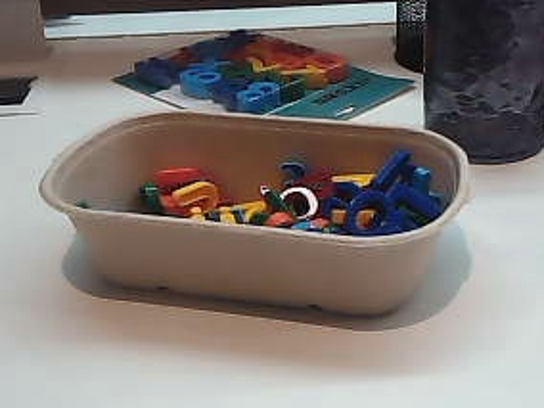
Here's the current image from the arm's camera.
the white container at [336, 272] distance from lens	350 millimeters.
